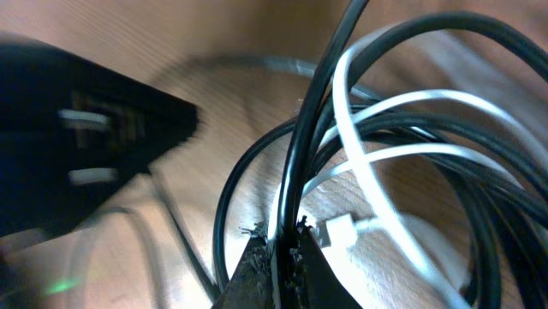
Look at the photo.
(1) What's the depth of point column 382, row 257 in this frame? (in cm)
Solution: 14.4 cm
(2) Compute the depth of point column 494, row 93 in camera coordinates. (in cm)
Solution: 12.6 cm
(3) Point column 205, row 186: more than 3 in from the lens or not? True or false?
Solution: true
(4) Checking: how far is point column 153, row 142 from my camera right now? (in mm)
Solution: 129 mm
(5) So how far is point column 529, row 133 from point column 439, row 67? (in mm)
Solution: 48 mm
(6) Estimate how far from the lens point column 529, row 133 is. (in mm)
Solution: 120 mm
